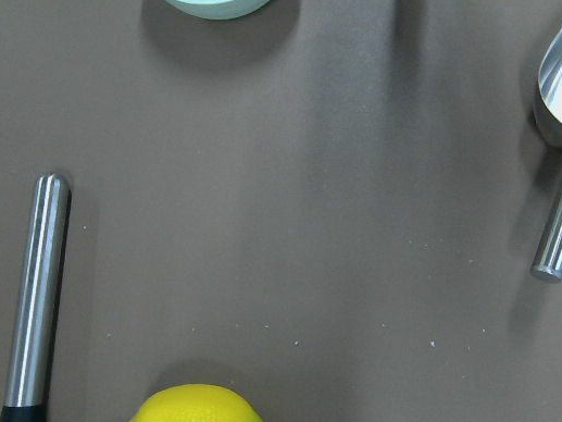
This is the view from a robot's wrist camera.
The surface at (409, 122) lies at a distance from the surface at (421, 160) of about 3.2cm.
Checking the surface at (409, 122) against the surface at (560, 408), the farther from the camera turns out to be the surface at (409, 122).
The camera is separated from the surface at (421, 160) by 37.7cm.
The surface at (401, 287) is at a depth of 36.0cm.
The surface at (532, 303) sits 34.5cm from the camera.
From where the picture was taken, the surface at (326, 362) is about 35.6cm away.
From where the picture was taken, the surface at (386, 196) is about 37.5cm away.
